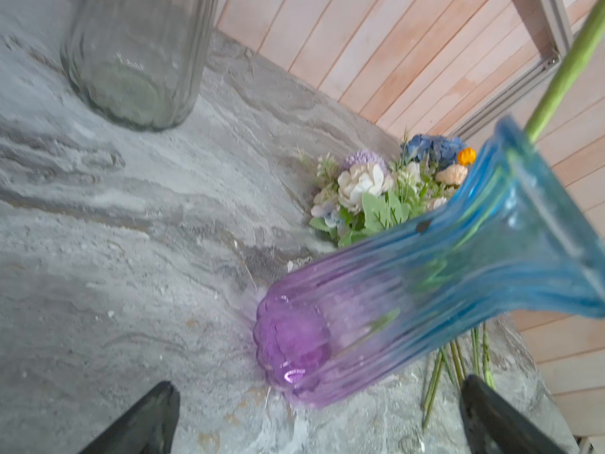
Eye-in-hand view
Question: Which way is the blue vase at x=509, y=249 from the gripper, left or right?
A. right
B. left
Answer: A.

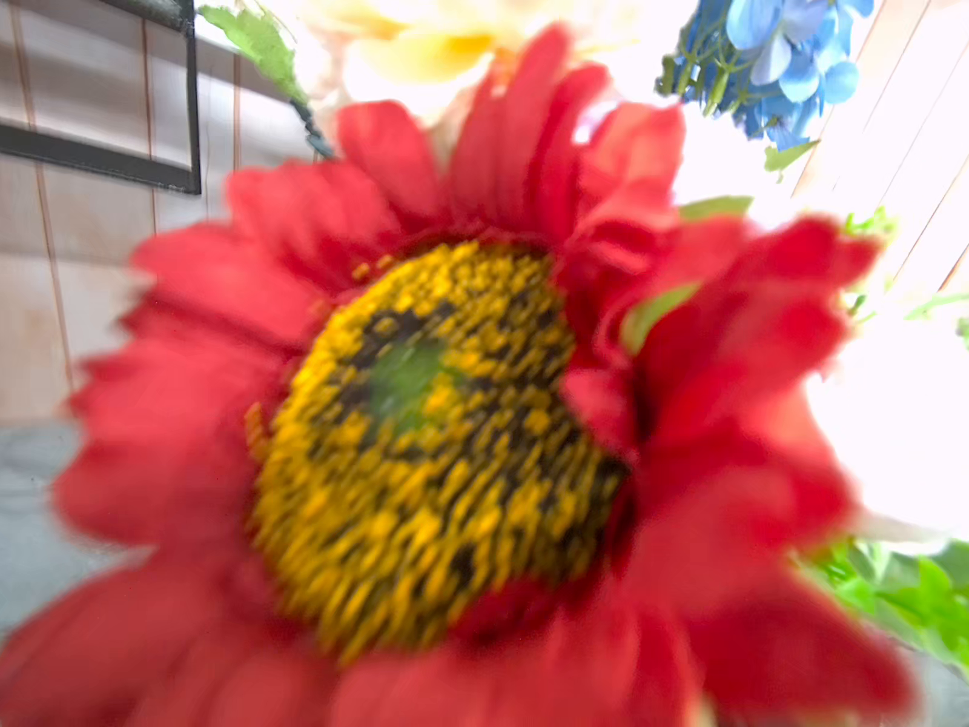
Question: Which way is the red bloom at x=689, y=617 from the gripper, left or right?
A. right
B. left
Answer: A.

